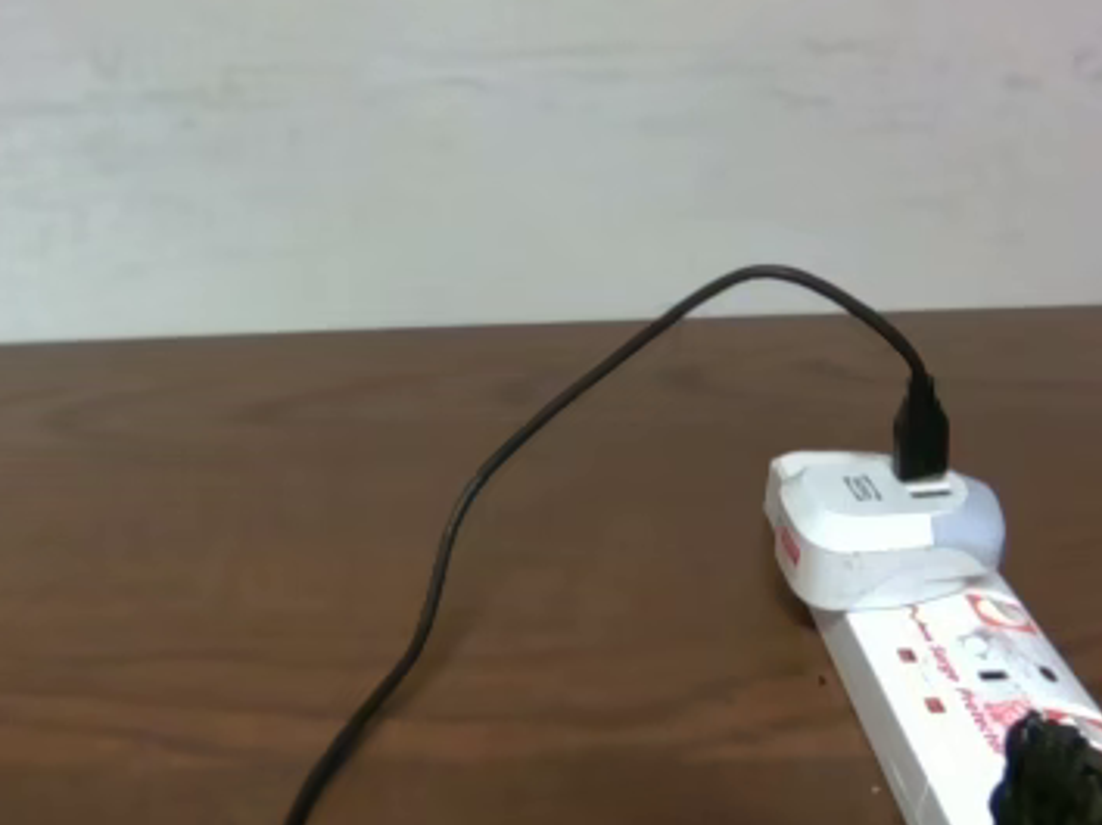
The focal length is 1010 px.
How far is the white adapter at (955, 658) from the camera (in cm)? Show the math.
Physical span ≈ 6.4 cm
Opposite edges: (853, 708), (1032, 622)
Apparent span = √((1032 - 853)² + (708 - 622)²) = 199 px
Distance = focal length × physical span / apparent span = 1010 × 6.4 / 199 = 32.5 cm
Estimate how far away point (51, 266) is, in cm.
61.0
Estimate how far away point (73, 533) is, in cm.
44.6
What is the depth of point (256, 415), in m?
0.532
